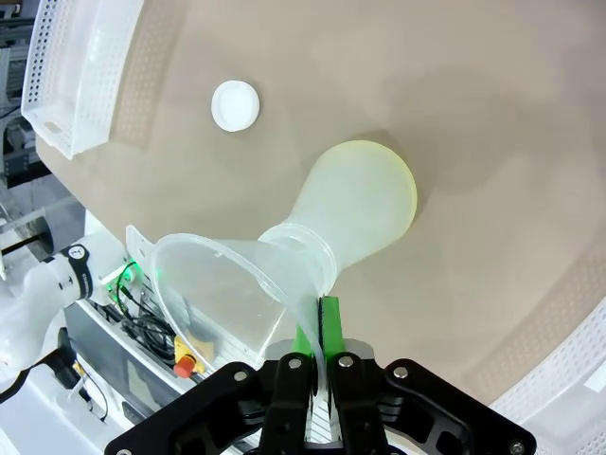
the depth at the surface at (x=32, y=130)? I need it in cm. Somewhere near 143.9 centimeters.
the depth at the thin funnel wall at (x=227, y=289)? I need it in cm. Somewhere near 16.0 centimeters.
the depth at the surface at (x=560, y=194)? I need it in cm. Somewhere near 24.6 centimeters.
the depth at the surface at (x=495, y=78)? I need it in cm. Somewhere near 23.8 centimeters.
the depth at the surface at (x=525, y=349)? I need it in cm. Somewhere near 30.3 centimeters.
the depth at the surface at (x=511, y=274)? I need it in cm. Somewhere near 28.7 centimeters.
